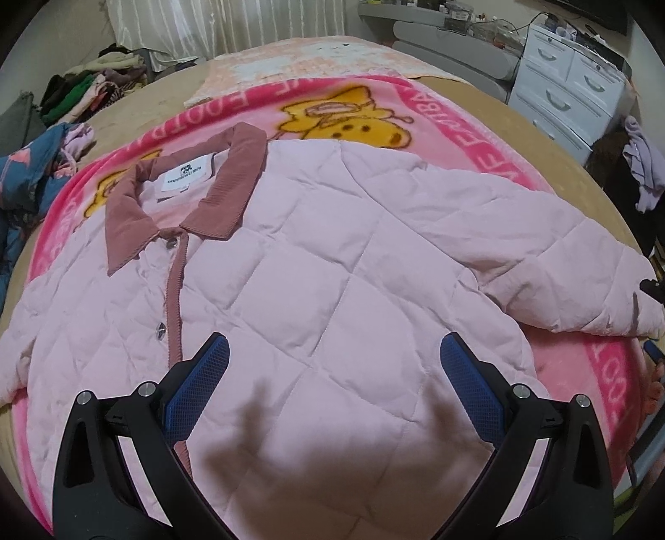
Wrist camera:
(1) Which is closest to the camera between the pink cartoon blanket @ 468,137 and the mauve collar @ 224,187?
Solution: It looks like the mauve collar is nearer.
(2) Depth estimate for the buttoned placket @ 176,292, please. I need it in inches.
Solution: 7.5 inches, roughly.
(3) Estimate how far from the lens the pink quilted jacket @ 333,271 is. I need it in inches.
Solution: Roughly 7.5 inches from the viewpoint.
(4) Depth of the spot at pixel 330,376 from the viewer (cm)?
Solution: Roughly 15.1 centimetres from the viewpoint.
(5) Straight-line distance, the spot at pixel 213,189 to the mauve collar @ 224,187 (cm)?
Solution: Somewhere around 1.3 centimetres.
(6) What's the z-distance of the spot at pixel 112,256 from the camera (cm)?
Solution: That's 21.0 centimetres.
